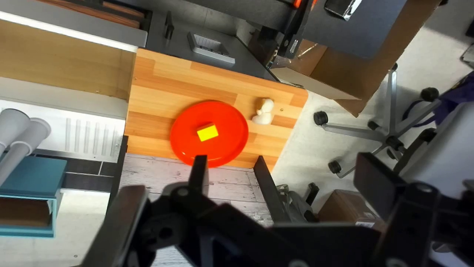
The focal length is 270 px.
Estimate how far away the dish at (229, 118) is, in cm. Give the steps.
Real size ≈ 18.5 cm
Edges: (170, 129), (248, 138)
Size in the image = √((248 - 170)² + (138 - 129)²) = 79 px
Distance = focal length × real size / size in the image = 270 × 18.5 / 79 = 63.2 cm
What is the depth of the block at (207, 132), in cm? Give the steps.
Real size ≈ 4.4 cm
Edges: (198, 137), (216, 129)
Size in the image = √((216 - 198)² + (137 - 129)²) = 20 px
Distance = focal length × real size / size in the image = 270 × 4.4 / 20 = 59.4 cm
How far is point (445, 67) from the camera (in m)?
1.418
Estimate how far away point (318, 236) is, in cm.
9.2
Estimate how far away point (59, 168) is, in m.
0.531
